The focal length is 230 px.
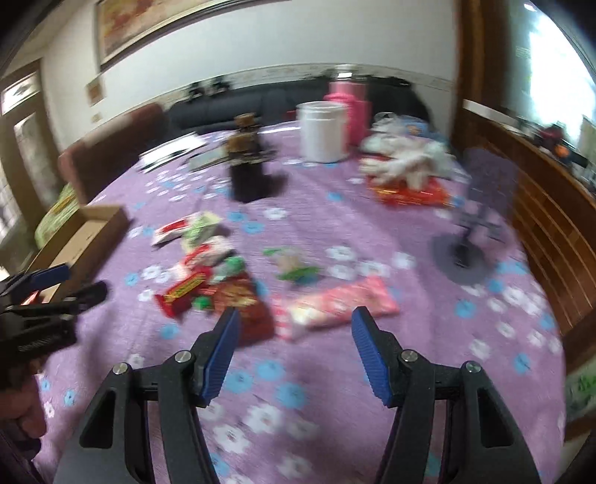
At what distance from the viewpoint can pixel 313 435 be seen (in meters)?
0.116

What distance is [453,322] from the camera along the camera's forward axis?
163mm

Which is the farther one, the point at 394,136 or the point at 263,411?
the point at 394,136

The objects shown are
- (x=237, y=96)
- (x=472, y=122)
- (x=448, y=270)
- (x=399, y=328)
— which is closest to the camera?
(x=399, y=328)

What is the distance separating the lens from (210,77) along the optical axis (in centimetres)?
125.7

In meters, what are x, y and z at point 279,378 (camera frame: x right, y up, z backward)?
(-0.013, -0.094, -0.149)

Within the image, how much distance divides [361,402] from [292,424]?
0.050 meters

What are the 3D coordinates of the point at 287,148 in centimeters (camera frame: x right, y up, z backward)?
(-1.8, 20.1, -42.2)

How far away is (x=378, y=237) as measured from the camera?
0.229 m

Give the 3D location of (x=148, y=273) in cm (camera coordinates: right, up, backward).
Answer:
(-17.7, -2.7, -23.2)

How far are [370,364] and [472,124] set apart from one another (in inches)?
56.07

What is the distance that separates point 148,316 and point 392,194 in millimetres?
319

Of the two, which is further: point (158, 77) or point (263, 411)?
point (158, 77)

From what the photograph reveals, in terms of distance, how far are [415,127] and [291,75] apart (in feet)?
3.062

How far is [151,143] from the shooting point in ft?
4.392

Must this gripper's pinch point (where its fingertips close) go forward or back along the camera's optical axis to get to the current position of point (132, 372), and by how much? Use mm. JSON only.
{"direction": "back", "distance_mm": 70}

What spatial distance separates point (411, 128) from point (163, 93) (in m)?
1.860

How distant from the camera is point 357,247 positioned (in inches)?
9.31

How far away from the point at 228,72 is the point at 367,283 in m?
1.770

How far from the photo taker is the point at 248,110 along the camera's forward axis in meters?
1.218

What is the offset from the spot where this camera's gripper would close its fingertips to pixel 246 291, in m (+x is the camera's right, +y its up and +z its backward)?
(-0.043, 0.003, -0.056)

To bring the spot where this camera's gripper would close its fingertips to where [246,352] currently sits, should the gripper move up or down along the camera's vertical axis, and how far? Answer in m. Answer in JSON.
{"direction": "down", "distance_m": 0.044}

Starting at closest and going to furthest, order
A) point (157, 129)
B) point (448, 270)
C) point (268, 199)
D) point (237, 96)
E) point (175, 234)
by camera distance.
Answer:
point (448, 270) < point (175, 234) < point (268, 199) < point (237, 96) < point (157, 129)

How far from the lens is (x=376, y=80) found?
3.583 feet

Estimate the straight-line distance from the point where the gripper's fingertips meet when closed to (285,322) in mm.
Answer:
50

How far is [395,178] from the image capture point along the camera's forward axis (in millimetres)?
296
